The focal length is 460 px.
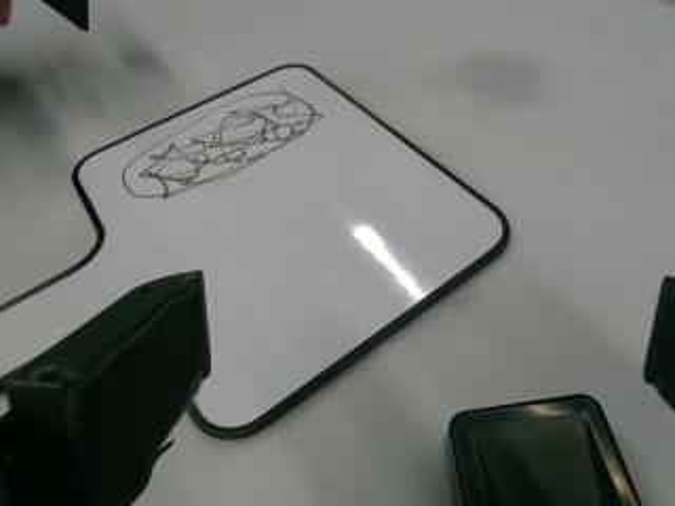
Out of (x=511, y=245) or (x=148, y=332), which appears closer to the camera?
(x=148, y=332)

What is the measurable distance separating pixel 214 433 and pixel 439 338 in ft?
0.31

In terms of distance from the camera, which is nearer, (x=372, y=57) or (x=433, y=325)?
(x=433, y=325)

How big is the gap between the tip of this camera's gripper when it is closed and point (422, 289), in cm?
8.6

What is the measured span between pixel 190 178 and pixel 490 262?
0.547 feet

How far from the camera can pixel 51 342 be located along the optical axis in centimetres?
20.8

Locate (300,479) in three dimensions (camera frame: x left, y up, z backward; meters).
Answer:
(0.012, -0.079, -0.161)

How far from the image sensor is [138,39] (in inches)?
14.87

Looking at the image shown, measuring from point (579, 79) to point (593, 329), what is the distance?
0.18m

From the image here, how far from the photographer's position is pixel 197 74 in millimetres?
333

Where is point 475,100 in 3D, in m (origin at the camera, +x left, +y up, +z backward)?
(-0.086, 0.094, -0.276)

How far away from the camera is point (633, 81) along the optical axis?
26.8 cm

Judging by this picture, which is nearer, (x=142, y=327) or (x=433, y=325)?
(x=142, y=327)

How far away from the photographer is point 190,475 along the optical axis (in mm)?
169

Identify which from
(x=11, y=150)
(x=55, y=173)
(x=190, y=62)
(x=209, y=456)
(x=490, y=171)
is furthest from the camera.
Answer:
(x=190, y=62)

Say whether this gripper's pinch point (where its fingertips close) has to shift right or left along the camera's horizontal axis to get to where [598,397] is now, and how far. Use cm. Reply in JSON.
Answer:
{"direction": "right", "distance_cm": 7.8}

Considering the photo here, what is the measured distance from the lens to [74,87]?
13.50 inches

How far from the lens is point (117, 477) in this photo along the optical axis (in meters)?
0.07

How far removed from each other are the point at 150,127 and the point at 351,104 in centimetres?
12.6

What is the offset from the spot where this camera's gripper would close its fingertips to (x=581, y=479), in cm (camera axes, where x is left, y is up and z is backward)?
(-5.1, -5.9, -1.4)

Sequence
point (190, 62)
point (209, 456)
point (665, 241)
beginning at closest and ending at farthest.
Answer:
point (209, 456) < point (665, 241) < point (190, 62)

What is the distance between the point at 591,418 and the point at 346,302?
4.01 inches

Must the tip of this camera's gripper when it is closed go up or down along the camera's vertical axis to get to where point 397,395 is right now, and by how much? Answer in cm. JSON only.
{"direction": "down", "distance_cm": 4.8}

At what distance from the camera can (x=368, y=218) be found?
22.5cm

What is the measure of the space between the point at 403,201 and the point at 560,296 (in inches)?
3.37

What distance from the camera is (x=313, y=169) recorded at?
0.25 metres

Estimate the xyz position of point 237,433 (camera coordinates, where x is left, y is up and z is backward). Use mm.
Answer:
(36, -66, -171)
